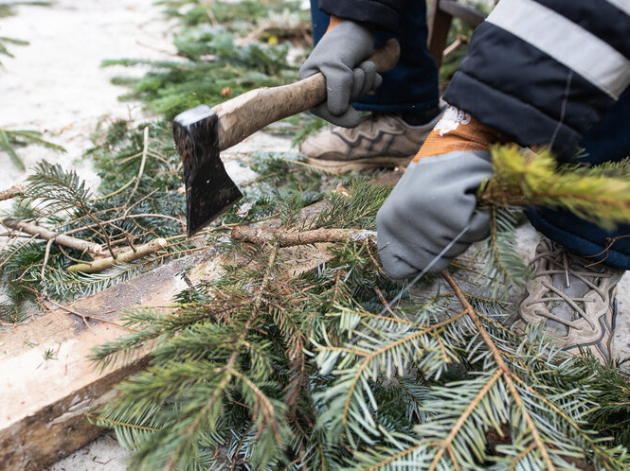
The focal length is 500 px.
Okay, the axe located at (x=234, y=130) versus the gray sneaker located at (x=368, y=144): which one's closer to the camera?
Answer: Closer: the axe
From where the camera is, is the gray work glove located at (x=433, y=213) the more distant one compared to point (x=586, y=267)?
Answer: no
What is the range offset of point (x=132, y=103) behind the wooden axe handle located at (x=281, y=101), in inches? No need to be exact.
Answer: The gap is 24 inches.
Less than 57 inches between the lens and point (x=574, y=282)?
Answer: yes
